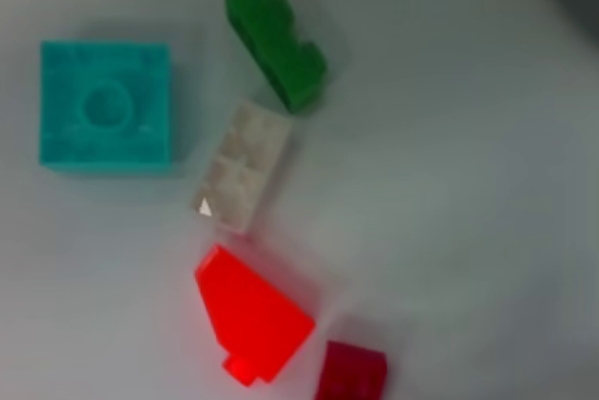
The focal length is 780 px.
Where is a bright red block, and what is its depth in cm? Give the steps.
Pixel: (260, 325)
Edges: (200, 289), (288, 359)
Size in the image = √((288 - 200)² + (359 - 289)²) = 112 px
True size ≈ 2.8 cm
Distance = focal length × true size / size in the image = 780 × 2.8 / 112 = 19.5 cm
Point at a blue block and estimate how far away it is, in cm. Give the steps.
Pixel: (105, 117)
Edges: (106, 42), (106, 171)
Size in the image = 171 - 42 = 129 px
True size ≈ 3.3 cm
Distance = focal length × true size / size in the image = 780 × 3.3 / 129 = 20.0 cm
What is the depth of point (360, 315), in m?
0.20
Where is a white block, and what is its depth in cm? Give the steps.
Pixel: (242, 166)
Edges: (216, 222), (269, 111)
Size in the image = √((269 - 216)² + (222 - 111)²) = 123 px
True size ≈ 3.2 cm
Distance = focal length × true size / size in the image = 780 × 3.2 / 123 = 20.3 cm
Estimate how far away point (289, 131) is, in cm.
20.0
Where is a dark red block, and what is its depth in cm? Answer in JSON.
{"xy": [352, 382], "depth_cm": 19.4}
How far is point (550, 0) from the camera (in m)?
0.22
